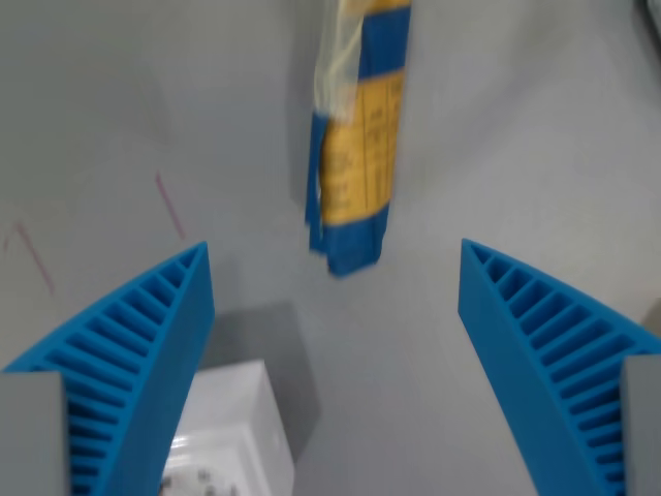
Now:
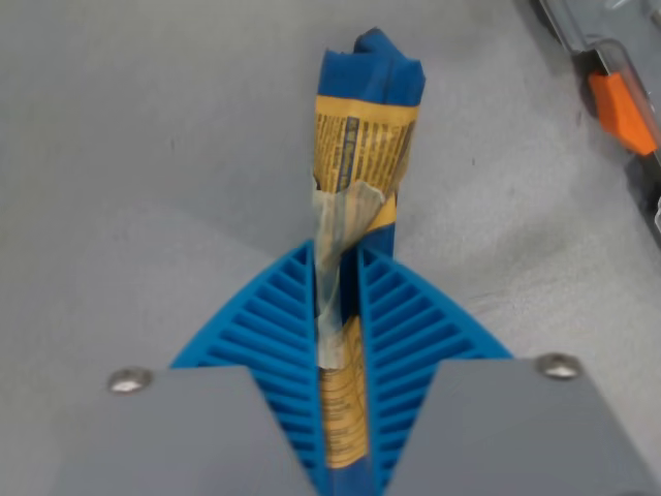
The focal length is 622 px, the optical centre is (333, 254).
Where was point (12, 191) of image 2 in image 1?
out of view
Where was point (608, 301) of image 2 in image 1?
[591, 102]
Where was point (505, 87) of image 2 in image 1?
out of view
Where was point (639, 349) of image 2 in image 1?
[617, 152]
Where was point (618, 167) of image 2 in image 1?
out of view
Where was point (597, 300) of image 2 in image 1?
[581, 101]
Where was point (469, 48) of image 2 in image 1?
out of view
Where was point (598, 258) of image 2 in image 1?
[583, 59]
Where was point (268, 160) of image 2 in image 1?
out of view
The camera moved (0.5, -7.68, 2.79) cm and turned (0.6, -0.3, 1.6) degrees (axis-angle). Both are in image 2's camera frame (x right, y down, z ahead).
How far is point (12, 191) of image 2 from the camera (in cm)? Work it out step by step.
Match in image 1: out of view, so can't triangulate
Depth ≈ 20.6 cm
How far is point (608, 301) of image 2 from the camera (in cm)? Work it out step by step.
Match in image 1: (591, 102)
Lens distortion: small
Without the rotation = (591, 102) rotated by (-0.6, 0.3, -1.6) degrees = (590, 101)
Parallax in y = 101 - 301 = -200 px
Pixels from centre = 101 - 254 = -153 px
Depth = (focal length · move down - pixels from centre · move ahead) / parallax = (622 · (-7.68) - (-153) · 2.79) / (-200) = (-4776.96 - (-426.87)) / (-200) = -4350.09 / (-200) = 21.8 cm
